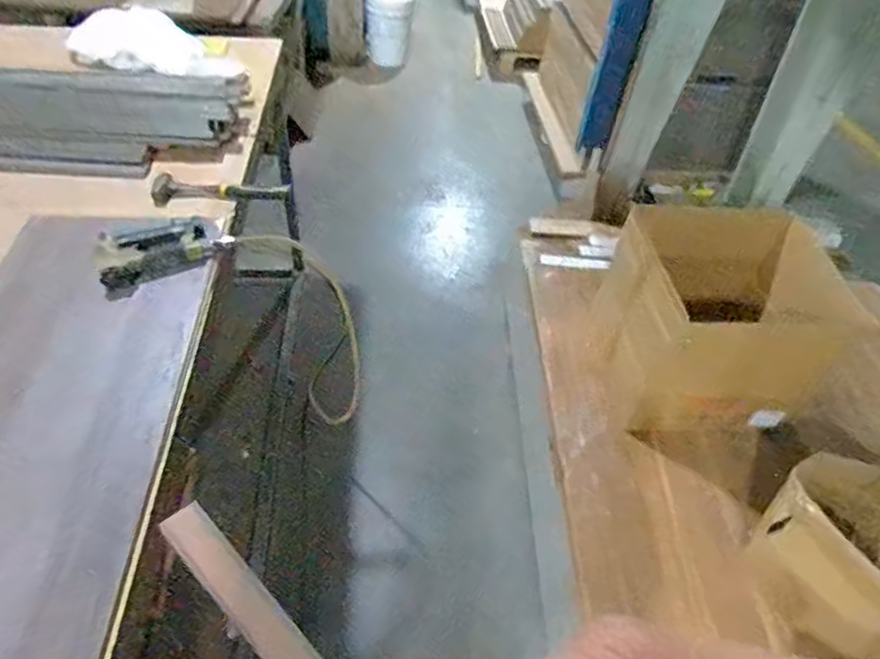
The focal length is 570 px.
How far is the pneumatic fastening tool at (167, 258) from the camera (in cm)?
101.3
